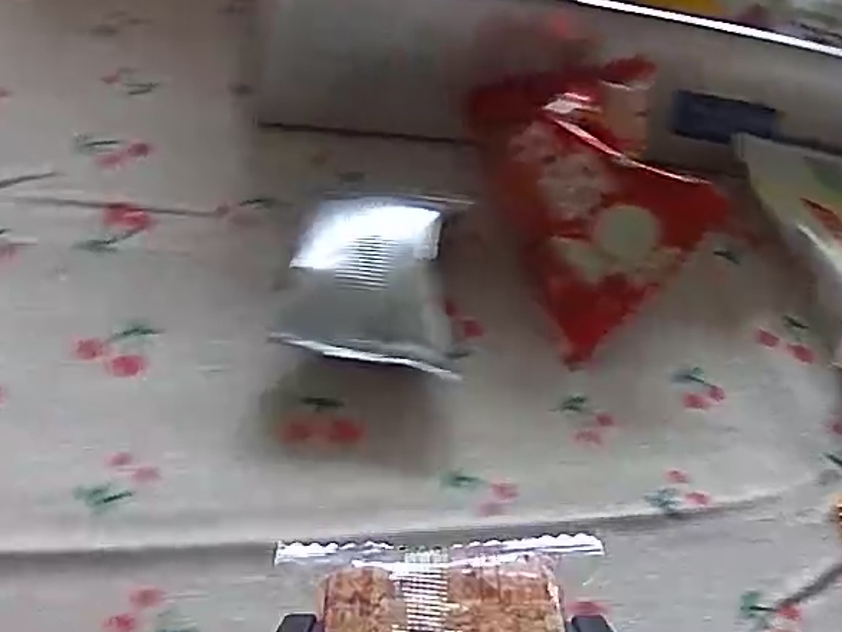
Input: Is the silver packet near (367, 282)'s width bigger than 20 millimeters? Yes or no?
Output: Yes.
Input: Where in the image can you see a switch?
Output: Not in the image.
